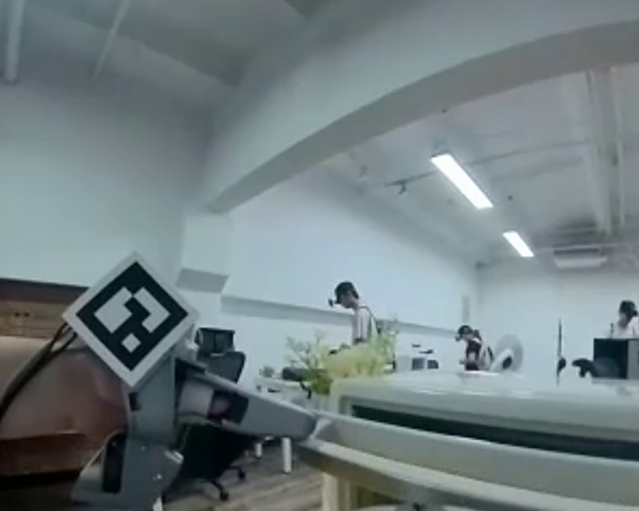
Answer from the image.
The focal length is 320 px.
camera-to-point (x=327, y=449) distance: 0.7 feet
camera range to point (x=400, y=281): 14.2 feet
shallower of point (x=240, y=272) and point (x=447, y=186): point (x=240, y=272)
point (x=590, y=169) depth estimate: 10.1 feet
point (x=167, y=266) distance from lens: 8.8 feet
